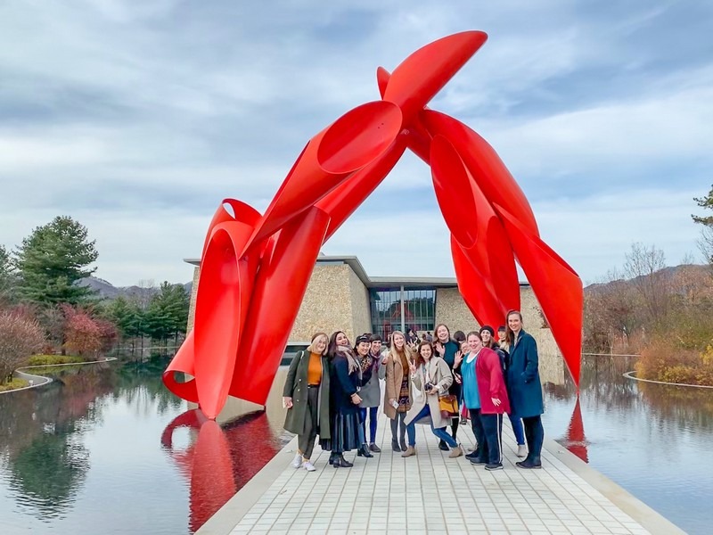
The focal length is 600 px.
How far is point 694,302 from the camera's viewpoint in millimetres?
23781

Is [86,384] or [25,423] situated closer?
[25,423]

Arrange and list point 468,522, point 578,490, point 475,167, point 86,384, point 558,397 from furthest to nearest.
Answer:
point 86,384 > point 558,397 > point 475,167 > point 578,490 > point 468,522

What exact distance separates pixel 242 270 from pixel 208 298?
2.25 feet

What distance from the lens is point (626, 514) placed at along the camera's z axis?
446 cm

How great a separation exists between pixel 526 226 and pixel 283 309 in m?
3.83

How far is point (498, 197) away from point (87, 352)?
94.8 feet

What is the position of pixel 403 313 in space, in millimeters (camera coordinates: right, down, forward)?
(3546, 3479, 45750)

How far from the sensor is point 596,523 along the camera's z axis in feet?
13.9

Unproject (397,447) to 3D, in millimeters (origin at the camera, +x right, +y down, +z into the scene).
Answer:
(480, 2078, 6984)

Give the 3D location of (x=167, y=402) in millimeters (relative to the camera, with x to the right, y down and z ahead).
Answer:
(-4280, 3051, 13641)

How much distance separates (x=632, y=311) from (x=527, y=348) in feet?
107

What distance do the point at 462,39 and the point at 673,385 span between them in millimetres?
11715

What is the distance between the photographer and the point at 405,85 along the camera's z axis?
836 cm

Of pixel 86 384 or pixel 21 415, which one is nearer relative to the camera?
pixel 21 415

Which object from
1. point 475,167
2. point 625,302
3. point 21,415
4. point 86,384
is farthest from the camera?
point 625,302

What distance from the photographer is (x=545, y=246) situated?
8.80 m

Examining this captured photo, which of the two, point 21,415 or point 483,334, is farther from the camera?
point 21,415

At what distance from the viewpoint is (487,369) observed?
19.6 ft

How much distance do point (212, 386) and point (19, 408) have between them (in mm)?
6646

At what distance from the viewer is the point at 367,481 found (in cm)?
552

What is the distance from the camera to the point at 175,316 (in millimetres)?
48688

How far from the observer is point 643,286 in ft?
119
